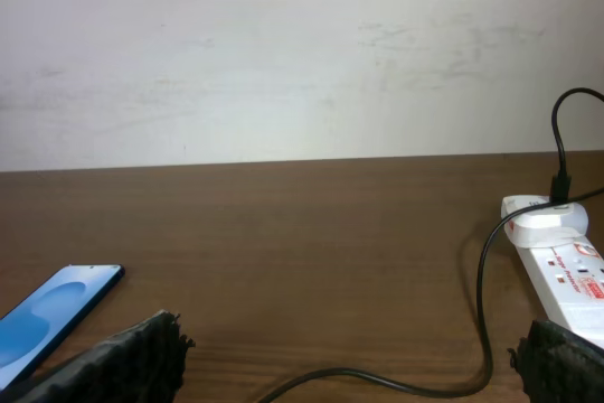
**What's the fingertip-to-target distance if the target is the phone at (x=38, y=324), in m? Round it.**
0.37

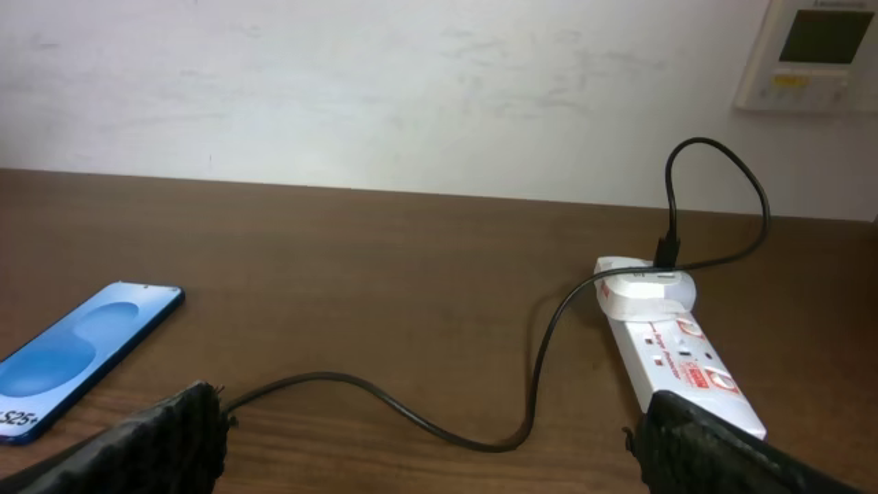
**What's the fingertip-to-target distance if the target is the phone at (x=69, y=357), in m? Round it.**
0.35

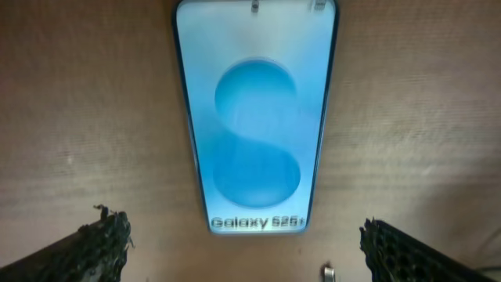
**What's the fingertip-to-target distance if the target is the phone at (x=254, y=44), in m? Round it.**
0.08

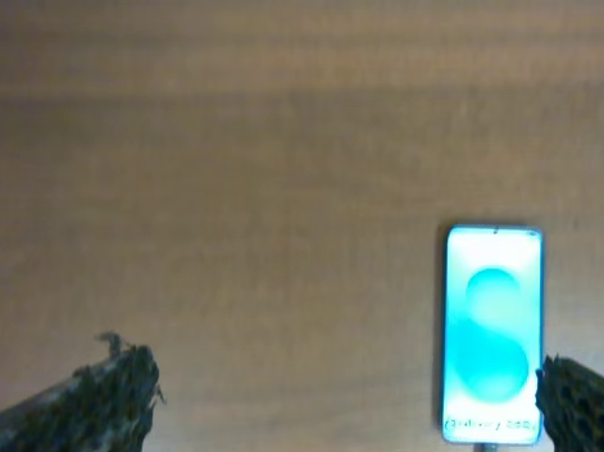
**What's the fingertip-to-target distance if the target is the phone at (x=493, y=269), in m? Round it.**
0.24

